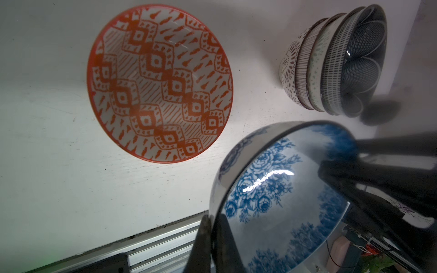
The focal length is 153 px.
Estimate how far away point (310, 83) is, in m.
0.19
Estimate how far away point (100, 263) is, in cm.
21.2
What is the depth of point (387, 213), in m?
0.09
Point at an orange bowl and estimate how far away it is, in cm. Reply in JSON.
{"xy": [161, 82], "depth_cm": 16.8}
